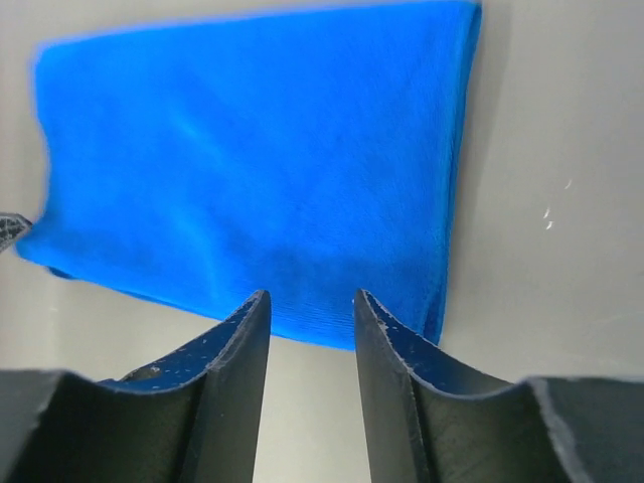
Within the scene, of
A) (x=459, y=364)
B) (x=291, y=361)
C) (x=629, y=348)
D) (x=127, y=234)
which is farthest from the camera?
(x=127, y=234)

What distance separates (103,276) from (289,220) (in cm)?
15.2

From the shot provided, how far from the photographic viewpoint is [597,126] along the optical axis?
0.17 metres

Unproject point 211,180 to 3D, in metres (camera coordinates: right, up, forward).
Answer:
(-0.068, 0.040, 0.243)

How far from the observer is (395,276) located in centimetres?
19.8

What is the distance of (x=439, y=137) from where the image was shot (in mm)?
184

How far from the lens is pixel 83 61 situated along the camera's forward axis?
28.0 centimetres

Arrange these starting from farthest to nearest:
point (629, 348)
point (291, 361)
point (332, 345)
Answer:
point (291, 361) → point (332, 345) → point (629, 348)

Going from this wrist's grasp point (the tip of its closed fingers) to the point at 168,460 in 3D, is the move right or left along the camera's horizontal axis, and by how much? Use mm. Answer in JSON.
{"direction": "left", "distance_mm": 18}

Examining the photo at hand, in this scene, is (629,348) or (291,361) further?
(291,361)

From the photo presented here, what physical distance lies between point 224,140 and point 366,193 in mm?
96

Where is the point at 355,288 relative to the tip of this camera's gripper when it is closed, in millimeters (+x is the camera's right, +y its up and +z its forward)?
(21, -2, 57)

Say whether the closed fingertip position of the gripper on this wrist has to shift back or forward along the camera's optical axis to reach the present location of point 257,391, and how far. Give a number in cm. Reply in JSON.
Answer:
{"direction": "back", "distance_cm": 3.6}

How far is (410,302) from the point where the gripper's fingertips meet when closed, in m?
0.07

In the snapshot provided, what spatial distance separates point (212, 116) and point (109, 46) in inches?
4.15

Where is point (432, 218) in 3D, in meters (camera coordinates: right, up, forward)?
(0.053, 0.013, 0.190)

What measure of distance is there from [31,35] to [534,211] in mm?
416

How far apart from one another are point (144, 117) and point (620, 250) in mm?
278

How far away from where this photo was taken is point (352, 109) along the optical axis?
201 millimetres

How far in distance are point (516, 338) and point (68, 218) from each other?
1.006 feet

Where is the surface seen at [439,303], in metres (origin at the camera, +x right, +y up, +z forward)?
(0.057, -0.029, 0.193)

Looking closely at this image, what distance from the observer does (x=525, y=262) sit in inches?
7.20

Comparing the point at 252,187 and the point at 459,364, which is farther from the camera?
the point at 252,187

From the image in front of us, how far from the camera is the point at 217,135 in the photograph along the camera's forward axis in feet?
0.78

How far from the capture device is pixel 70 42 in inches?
11.24

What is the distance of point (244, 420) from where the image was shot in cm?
9.1
